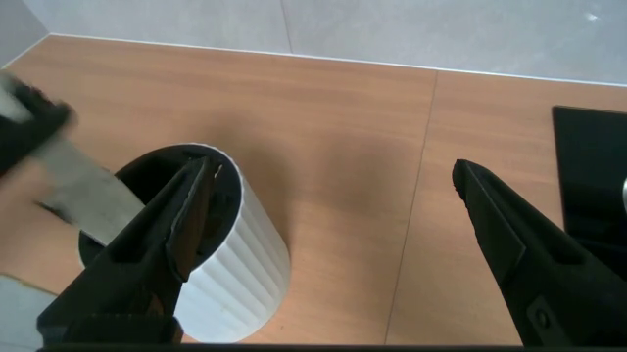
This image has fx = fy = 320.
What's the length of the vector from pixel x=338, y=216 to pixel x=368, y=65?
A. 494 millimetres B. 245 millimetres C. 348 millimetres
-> C.
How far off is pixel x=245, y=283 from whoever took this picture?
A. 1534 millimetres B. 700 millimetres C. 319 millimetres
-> C.
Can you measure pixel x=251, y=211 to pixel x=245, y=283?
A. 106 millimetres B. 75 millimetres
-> B.
